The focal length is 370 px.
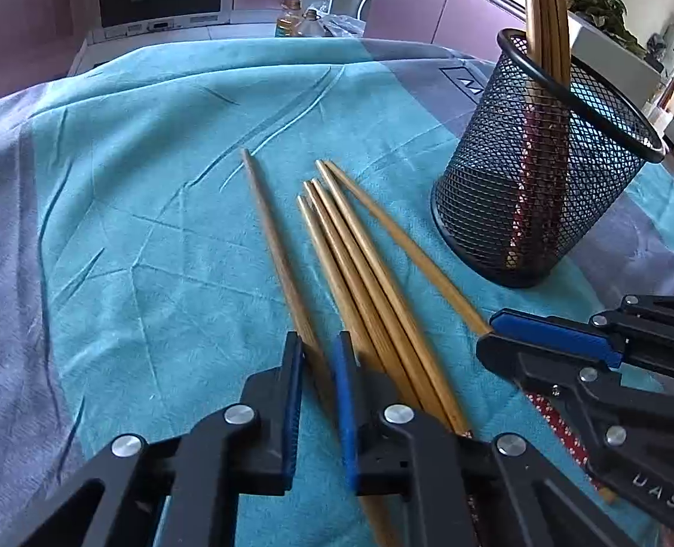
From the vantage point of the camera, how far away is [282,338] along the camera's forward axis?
0.431 ft

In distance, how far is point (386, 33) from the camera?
1102 mm

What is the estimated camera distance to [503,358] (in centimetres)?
13.3

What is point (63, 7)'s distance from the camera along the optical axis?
102.2cm

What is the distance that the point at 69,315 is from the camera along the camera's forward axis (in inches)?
4.46

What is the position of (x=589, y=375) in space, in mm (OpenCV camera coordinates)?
(87, 36, 102)

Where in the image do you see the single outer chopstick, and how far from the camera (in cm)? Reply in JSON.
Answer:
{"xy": [270, 230], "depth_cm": 15.4}

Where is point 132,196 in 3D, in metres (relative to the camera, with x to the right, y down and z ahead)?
(-0.094, -0.035, 0.148)

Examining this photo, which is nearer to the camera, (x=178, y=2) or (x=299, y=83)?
(x=299, y=83)

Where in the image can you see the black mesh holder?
(539, 188)

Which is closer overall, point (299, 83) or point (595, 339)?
point (595, 339)

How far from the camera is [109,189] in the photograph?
0.146 m

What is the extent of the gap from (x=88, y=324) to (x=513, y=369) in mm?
163

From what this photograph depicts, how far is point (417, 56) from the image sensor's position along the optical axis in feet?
0.938

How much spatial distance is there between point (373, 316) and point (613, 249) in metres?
0.200

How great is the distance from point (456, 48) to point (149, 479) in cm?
106.1

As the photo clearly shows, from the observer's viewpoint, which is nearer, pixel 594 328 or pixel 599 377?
pixel 599 377

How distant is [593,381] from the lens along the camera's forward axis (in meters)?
0.099

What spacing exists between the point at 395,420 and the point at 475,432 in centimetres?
6.8
